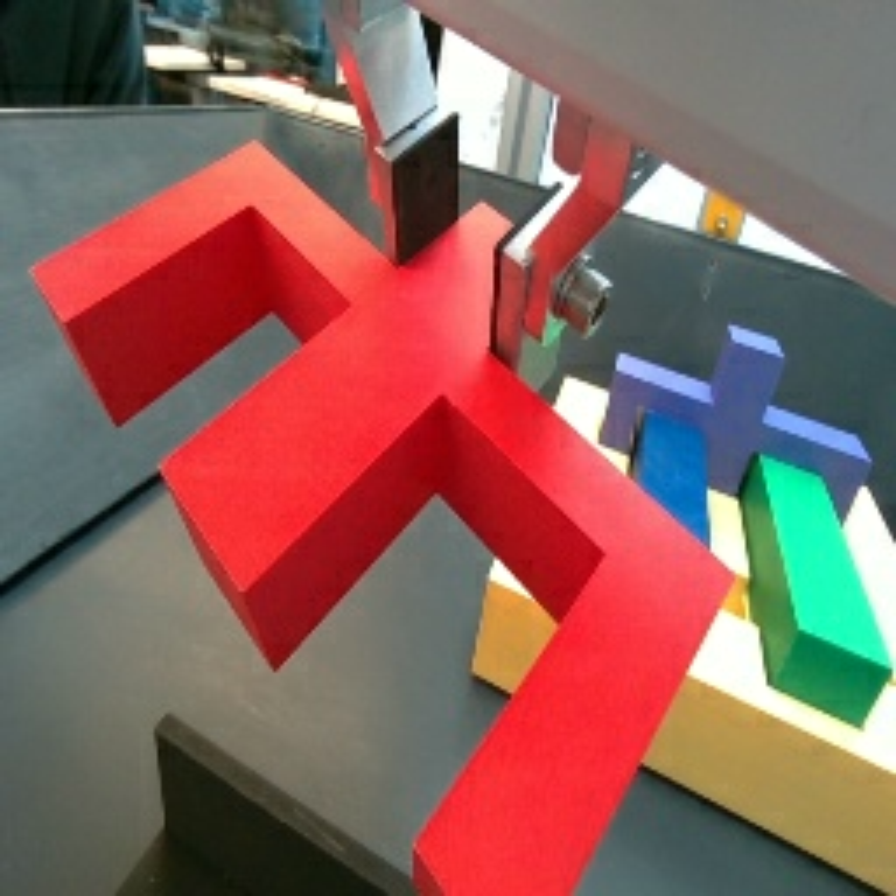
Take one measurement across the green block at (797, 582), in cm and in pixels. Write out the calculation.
Physical span ≈ 14.1 cm
Edges: (753, 459), (848, 722)
Span in the image = √((848 − 753)² + (722 − 459)²) = 280 px
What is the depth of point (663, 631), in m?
0.099
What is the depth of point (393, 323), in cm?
13.2
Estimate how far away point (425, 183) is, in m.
0.135
